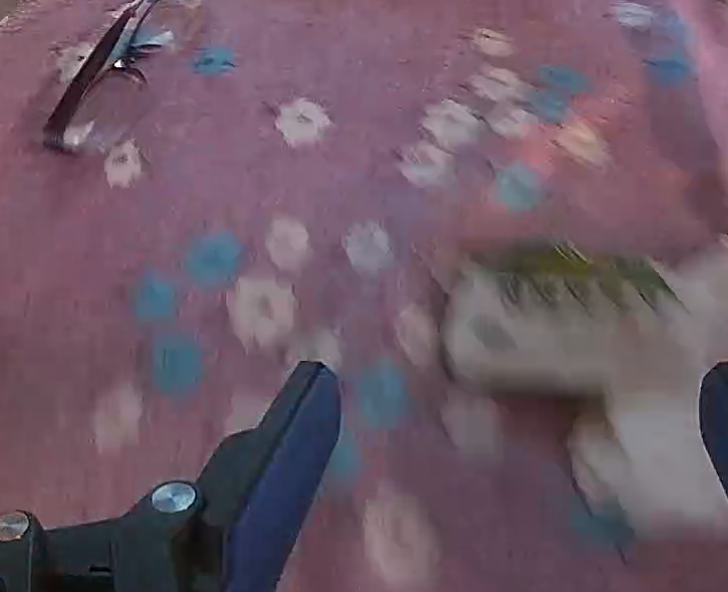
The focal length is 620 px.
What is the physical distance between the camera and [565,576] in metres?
0.158

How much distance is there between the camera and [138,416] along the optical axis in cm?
18.6

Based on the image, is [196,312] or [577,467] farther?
[196,312]

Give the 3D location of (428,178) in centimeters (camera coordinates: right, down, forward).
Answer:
(2.4, -4.5, 23.4)

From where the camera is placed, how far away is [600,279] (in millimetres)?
187

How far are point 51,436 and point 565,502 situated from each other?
6.38 inches

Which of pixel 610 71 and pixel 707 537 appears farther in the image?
pixel 610 71

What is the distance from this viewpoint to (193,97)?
25.8cm

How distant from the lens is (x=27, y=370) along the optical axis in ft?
0.632

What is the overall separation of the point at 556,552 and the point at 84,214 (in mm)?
203

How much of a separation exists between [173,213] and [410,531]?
14.0 centimetres

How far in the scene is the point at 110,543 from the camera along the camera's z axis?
3.20 inches

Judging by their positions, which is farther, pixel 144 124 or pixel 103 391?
pixel 144 124

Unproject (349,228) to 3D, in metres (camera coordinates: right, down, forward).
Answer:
(-0.005, -0.024, 0.223)

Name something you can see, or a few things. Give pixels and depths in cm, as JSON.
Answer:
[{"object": "white cloth", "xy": [654, 464], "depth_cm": 17.1}, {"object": "white-green packet", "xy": [553, 324], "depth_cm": 18.1}]

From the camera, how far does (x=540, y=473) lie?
17.5cm

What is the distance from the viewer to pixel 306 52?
27.4 centimetres

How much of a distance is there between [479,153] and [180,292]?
0.128 meters
